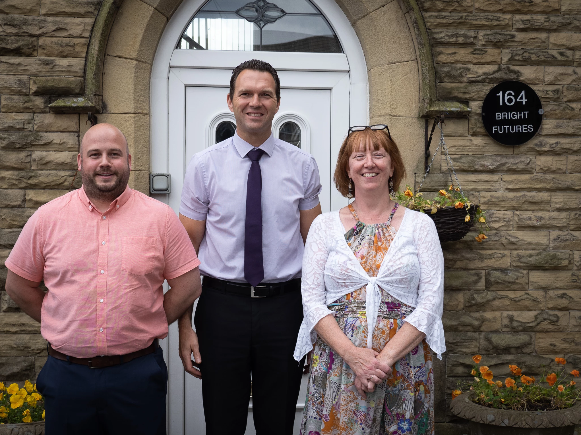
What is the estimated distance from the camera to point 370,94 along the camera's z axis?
326 cm

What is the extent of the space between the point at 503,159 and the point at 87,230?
251cm

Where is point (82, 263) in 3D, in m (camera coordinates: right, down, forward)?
(-0.78, 0.17, 1.87)

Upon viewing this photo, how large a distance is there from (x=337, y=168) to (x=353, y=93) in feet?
4.53

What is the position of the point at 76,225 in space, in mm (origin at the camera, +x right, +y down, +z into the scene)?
(-819, 31, 1917)

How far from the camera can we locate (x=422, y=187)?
10.4ft

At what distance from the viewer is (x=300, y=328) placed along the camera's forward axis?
82.5 inches

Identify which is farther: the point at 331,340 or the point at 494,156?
the point at 494,156

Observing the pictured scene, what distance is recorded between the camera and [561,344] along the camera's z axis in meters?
3.20

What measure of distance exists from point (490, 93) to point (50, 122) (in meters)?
2.71

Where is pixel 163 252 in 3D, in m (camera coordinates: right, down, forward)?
(-0.51, 0.14, 2.01)

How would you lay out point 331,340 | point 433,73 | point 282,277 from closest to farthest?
point 331,340, point 282,277, point 433,73

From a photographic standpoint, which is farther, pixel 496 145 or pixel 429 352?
pixel 496 145

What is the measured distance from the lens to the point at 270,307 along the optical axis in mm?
2178

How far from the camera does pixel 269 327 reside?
2162mm

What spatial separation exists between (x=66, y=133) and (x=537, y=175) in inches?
116

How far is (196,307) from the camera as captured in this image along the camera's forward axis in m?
2.28

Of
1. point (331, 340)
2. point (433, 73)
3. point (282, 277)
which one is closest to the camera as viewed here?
point (331, 340)

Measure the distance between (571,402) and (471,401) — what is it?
1.65ft

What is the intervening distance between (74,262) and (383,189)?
122 centimetres

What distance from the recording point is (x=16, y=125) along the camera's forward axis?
2.98 m

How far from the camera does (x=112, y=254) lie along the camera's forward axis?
1.89 m
